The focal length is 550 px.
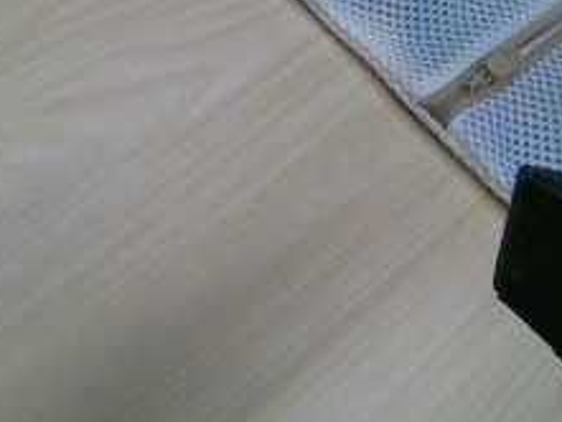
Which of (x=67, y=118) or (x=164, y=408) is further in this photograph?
(x=67, y=118)

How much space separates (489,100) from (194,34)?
124mm

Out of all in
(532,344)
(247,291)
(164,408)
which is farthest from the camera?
(532,344)

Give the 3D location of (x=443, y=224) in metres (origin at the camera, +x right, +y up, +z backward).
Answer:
(0.061, -0.005, -0.223)

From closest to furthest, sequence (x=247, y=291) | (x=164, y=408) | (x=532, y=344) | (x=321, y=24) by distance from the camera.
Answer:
(x=164, y=408) → (x=247, y=291) → (x=532, y=344) → (x=321, y=24)

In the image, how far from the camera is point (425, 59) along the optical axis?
0.793ft

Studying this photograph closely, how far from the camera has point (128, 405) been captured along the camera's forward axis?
0.166 meters

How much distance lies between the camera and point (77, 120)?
195 mm

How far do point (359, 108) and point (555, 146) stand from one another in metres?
0.078

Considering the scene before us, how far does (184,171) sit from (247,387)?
78 millimetres

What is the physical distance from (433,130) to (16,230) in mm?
166

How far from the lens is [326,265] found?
202 mm

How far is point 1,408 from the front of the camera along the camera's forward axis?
15.5 centimetres

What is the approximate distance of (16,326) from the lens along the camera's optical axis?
16.4cm

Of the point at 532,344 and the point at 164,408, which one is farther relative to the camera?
the point at 532,344

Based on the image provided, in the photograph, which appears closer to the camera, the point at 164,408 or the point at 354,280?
the point at 164,408

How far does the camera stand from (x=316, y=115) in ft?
0.743

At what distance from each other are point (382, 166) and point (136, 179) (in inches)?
3.81

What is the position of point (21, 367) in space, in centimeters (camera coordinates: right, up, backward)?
(-7.9, -4.8, -16.0)

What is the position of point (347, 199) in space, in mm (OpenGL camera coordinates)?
(24, 5, -215)

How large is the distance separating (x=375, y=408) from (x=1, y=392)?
117 millimetres

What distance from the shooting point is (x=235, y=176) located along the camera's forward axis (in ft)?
0.673

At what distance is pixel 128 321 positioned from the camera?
17.5 centimetres
